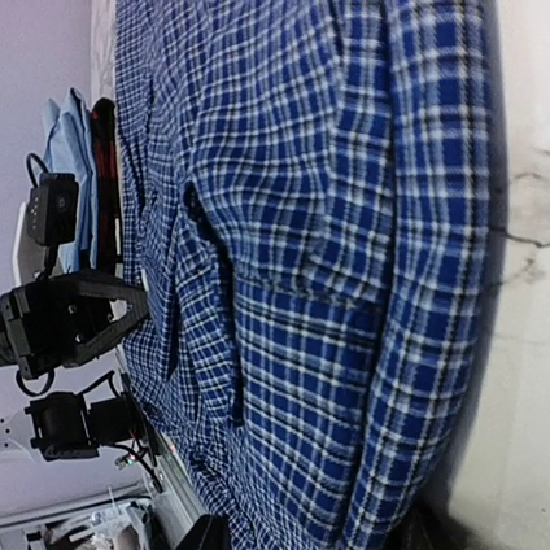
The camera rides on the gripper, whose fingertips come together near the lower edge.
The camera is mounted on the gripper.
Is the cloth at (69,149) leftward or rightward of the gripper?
Left
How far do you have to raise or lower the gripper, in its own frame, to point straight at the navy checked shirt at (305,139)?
3.2 in up
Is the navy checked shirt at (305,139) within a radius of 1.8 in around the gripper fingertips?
No
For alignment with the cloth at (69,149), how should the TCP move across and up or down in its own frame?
9.3 in left / 2.4 in up
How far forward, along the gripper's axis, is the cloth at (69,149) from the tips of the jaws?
Roughly 14.3 in
